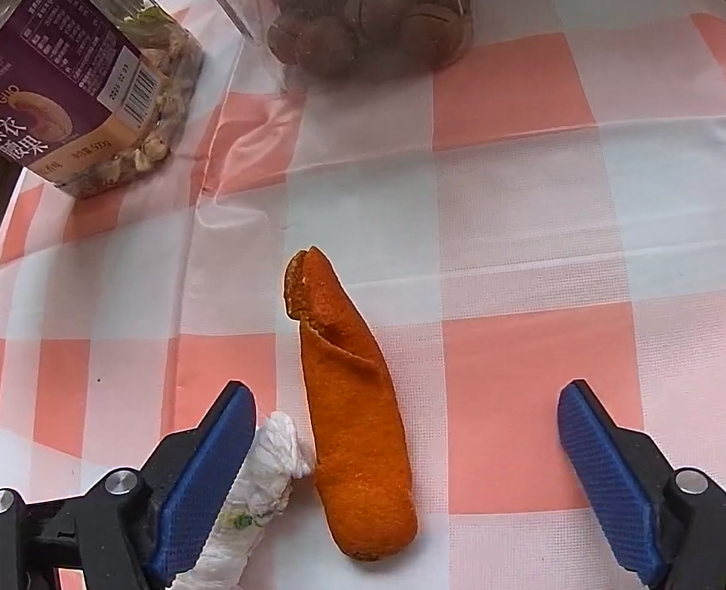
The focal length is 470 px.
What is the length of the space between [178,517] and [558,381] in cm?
9.9

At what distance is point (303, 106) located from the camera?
184 millimetres

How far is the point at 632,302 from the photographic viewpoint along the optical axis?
0.114m

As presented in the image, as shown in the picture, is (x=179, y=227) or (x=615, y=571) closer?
(x=615, y=571)

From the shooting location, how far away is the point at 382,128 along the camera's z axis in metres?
0.164

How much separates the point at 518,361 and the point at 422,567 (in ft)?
0.216

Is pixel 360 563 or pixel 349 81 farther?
pixel 349 81

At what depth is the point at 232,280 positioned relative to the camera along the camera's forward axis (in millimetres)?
166

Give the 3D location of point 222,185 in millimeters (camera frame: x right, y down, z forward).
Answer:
(-59, -45, 183)

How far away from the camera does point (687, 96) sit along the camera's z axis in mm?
121

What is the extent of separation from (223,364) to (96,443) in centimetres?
8.4

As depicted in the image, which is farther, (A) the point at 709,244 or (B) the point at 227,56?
(B) the point at 227,56

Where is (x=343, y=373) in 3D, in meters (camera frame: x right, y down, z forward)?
(-0.005, 0.020, 0.120)

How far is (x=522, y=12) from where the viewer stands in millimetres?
161

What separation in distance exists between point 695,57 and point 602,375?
12.4 centimetres

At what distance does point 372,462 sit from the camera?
0.378 feet

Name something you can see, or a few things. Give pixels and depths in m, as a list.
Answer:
- crumpled white tissue (251, 501): 0.119 m

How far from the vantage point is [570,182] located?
0.131 m
